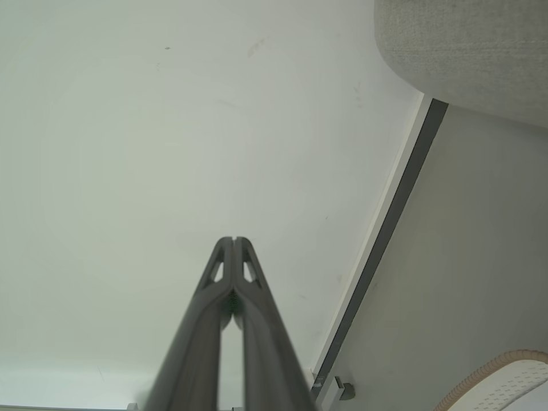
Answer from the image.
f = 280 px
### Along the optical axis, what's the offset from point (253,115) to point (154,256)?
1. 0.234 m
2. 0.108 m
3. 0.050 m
2. 0.108 m

